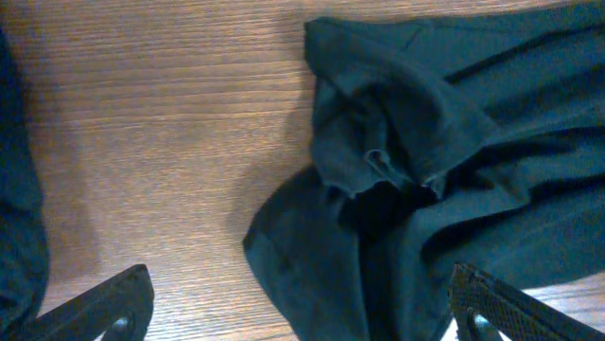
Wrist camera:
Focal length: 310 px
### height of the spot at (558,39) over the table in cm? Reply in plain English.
Measured up from the table, the spot at (558,39) is at 0.0 centimeters.

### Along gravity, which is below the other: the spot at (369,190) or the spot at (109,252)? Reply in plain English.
The one that's lower is the spot at (109,252).

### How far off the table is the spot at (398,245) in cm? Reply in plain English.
The spot at (398,245) is 4.3 centimeters above the table.

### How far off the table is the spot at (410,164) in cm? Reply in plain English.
Measured up from the table, the spot at (410,164) is at 3.5 centimeters.

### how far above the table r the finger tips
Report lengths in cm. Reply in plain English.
The fingertips are 10.6 centimeters off the table.

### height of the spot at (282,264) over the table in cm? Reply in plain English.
Measured up from the table, the spot at (282,264) is at 2.8 centimeters.

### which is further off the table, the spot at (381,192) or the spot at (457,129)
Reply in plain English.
The one that's higher is the spot at (457,129).

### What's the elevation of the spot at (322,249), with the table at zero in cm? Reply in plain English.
Relative to the table, the height of the spot at (322,249) is 3.6 centimeters.

